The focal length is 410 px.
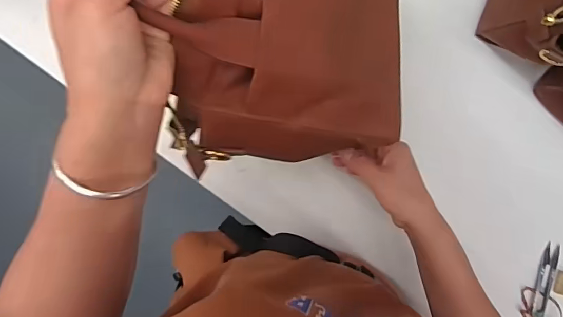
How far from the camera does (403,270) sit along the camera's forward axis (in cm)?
53.0

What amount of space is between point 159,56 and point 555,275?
572 millimetres

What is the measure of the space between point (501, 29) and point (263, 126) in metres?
0.34

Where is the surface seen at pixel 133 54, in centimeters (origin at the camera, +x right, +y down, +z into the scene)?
(-8.5, -6.3, 26.1)

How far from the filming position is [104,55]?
253 millimetres

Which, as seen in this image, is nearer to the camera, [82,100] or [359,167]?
[82,100]

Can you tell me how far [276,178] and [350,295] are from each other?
230mm

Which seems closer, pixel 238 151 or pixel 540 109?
pixel 238 151

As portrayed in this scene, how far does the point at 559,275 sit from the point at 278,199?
0.41 meters

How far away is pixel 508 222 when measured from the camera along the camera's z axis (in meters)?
0.56

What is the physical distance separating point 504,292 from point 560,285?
0.254 feet

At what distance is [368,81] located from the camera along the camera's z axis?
13.75 inches

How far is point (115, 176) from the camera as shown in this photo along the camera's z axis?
29.2 cm

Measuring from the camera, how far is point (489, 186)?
570 millimetres

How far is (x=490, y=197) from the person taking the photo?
569 millimetres

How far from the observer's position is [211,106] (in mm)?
334

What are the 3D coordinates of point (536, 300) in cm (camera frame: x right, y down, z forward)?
(35.3, 19.8, 52.9)

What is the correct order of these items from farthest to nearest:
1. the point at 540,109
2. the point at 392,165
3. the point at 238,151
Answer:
the point at 540,109
the point at 392,165
the point at 238,151

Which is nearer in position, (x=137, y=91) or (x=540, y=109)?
(x=137, y=91)

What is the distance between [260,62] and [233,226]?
0.35 m

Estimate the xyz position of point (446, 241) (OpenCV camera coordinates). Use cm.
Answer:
(16.5, 8.2, 39.2)

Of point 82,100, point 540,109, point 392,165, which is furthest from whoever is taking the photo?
point 540,109

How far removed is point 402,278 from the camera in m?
0.53
